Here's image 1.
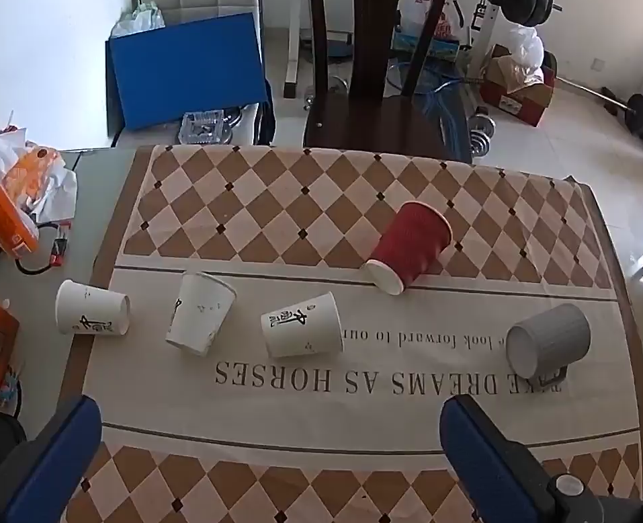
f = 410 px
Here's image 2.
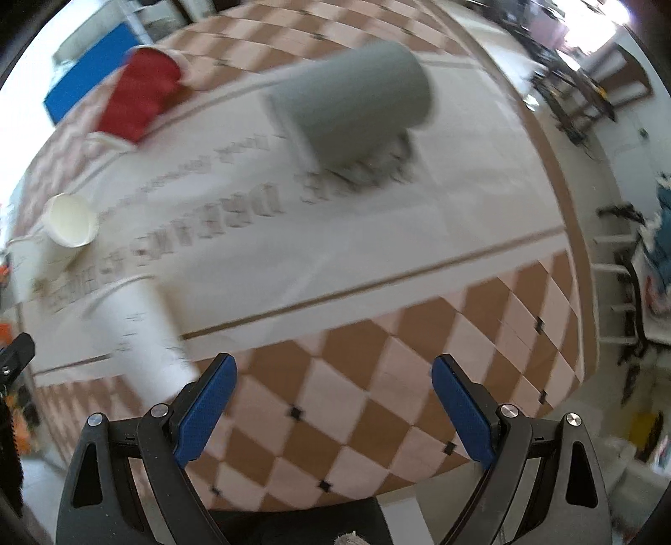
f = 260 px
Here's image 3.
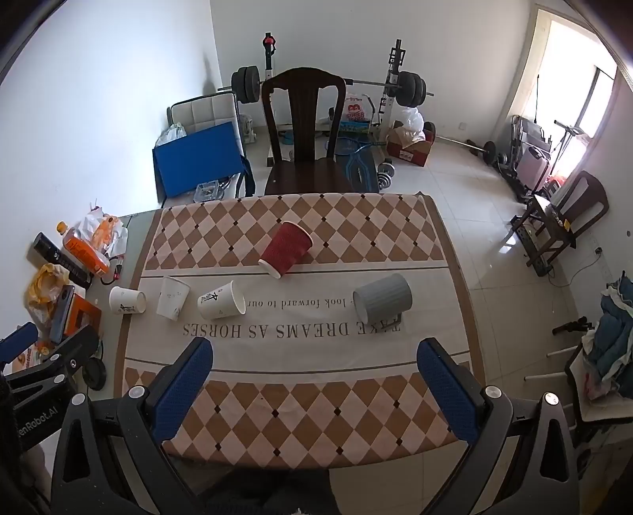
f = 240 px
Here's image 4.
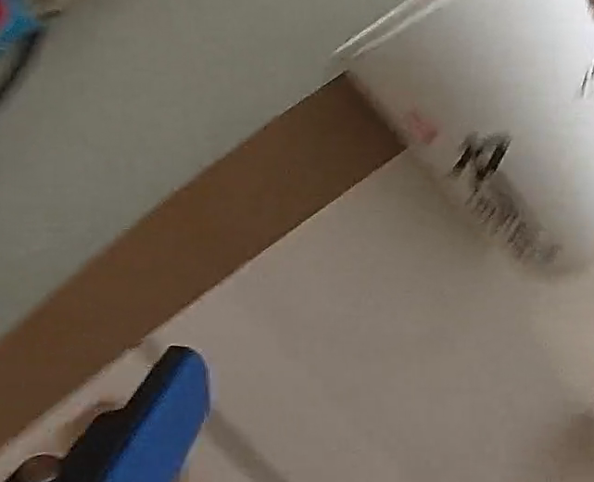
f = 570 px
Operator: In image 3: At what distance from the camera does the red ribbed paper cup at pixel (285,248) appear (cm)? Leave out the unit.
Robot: 52.6
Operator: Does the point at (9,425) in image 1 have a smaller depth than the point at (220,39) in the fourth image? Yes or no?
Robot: No.
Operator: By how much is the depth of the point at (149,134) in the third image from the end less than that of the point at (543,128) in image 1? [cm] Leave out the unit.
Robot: 184.7
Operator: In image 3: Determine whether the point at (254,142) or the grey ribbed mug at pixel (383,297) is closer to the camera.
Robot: grey ribbed mug at pixel (383,297)
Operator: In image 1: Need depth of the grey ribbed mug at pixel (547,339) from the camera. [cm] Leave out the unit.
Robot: 46.7
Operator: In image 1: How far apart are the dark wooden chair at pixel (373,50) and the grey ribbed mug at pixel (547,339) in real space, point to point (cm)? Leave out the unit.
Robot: 107.9
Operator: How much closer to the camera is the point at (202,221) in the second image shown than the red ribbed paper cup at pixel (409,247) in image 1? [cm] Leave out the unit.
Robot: 33.8
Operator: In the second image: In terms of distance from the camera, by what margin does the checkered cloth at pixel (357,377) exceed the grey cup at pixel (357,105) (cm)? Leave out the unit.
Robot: 6.1
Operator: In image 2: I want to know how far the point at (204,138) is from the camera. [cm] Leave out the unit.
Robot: 20.0
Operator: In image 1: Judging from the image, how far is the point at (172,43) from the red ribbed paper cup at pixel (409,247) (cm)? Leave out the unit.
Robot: 95.3
